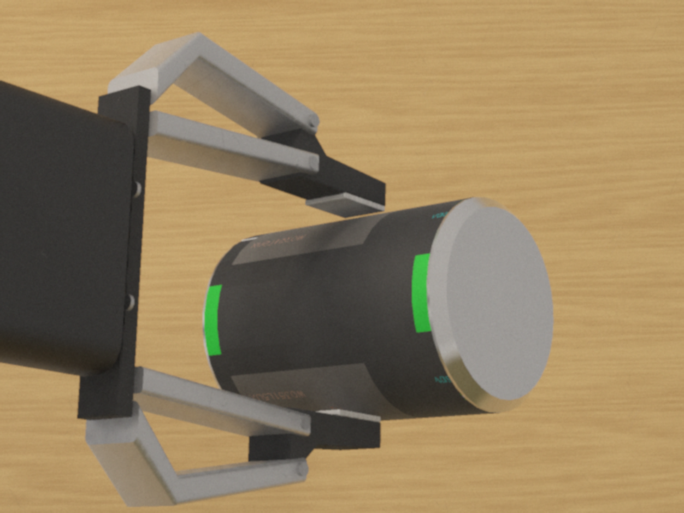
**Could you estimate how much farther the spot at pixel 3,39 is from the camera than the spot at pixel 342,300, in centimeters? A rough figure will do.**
122cm

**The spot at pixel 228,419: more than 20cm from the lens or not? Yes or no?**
Yes

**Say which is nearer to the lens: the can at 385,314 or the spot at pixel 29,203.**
The spot at pixel 29,203

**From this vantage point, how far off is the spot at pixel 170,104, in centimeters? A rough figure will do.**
169cm

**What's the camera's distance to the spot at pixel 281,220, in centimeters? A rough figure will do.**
164cm

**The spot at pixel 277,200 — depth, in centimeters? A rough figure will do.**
165cm

